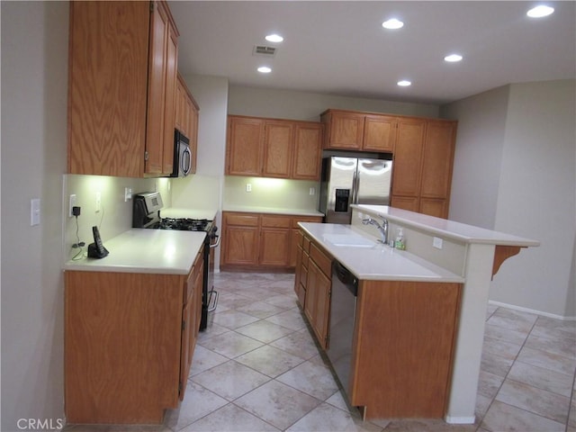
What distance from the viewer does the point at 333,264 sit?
2.70 metres

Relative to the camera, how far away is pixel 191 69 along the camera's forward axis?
4.86m

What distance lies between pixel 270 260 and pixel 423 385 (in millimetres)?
3362

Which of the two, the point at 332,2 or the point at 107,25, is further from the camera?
the point at 332,2

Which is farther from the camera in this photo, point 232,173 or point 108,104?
point 232,173

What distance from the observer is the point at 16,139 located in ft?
5.01

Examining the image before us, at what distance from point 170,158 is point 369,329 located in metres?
1.82

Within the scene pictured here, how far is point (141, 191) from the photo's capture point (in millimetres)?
3562

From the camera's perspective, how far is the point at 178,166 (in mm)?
3209

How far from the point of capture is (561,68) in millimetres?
3963

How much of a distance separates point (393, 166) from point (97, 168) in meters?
4.48

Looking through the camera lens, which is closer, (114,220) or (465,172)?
(114,220)

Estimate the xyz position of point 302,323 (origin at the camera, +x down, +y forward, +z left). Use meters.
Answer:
(1.02, 3.70, -0.14)

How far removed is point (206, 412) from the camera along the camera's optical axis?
2260mm

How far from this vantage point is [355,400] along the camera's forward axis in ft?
7.29

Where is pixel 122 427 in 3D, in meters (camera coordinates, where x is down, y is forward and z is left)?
(1.13, 2.07, 0.88)

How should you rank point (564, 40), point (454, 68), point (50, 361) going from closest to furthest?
point (50, 361), point (564, 40), point (454, 68)

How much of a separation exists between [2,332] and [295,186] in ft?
15.5

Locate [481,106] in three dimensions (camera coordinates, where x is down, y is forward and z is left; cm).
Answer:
(-145, 516, -256)

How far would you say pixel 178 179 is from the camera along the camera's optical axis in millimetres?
5336

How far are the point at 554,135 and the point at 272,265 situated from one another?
3.76 meters

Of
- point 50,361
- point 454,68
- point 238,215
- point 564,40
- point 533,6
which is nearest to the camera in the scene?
point 50,361

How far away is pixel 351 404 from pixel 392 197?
391 cm
